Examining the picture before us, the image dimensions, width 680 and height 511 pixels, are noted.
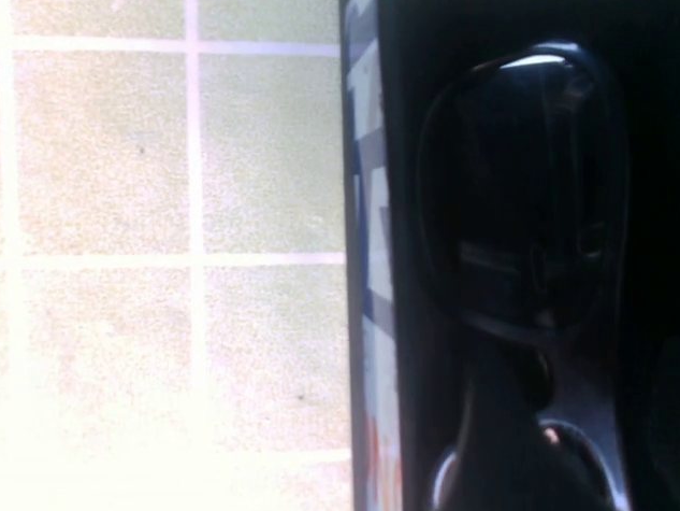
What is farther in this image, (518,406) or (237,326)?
(237,326)

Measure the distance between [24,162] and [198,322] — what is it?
5.1 centimetres

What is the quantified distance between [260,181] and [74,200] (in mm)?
41

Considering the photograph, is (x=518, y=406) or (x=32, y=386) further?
(x=32, y=386)

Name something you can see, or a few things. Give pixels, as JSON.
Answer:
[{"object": "black glasses", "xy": [522, 190]}]

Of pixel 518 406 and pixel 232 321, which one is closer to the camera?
pixel 518 406

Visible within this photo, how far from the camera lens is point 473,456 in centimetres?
7.6

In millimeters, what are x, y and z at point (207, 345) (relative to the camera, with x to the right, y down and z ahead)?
(-30, 21, 150)

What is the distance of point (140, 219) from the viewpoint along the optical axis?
147mm

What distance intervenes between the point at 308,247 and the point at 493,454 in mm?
84

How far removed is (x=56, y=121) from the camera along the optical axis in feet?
0.469

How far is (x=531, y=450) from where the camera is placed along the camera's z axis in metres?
0.078

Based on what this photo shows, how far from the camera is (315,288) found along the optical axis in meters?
0.153

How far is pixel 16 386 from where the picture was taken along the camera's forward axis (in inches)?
5.68

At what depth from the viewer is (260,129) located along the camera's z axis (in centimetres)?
14.9

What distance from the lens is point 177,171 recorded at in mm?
147

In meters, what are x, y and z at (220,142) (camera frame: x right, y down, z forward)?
(-0.027, -0.026, 0.148)

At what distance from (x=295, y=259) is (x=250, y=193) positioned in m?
0.019
